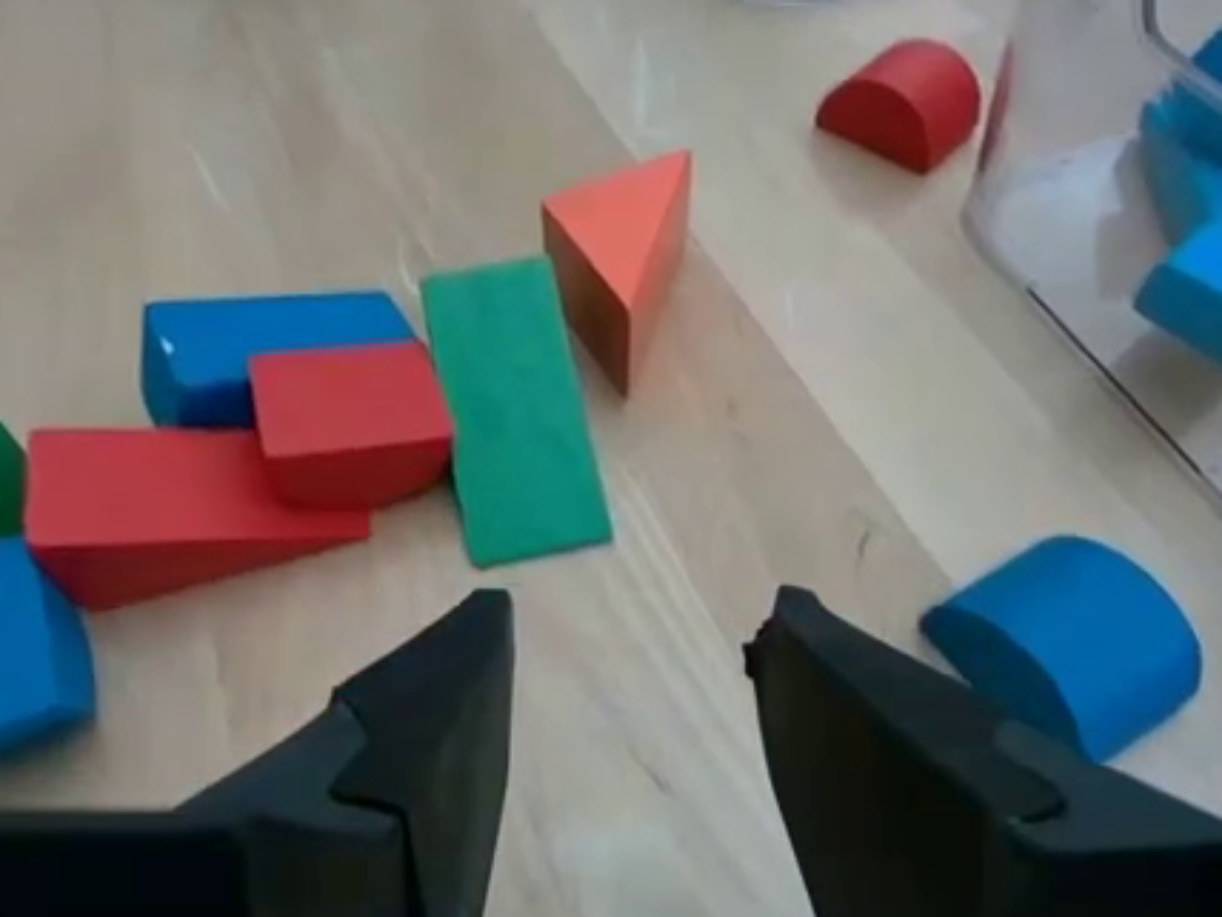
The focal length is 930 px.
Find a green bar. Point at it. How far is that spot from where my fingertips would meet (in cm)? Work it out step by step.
Where the fingertips would meet: pixel (643, 619), depth ≈ 10.9 cm
Green bar: pixel (529, 481), depth ≈ 19.6 cm
Forward = object depth - fingertip depth = 19.6 - 10.9 = 8.7 cm
Right of the fingertips ≈ -1.6 cm
Down from the fingertips ≈ -1.4 cm
Total distance = √(forward² + right² + down²) = √(8.7² + (-1.6)² + (-1.4)²) = 9.0 cm
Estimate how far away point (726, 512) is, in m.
0.20
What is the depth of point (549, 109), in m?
0.29
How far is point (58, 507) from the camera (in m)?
0.17
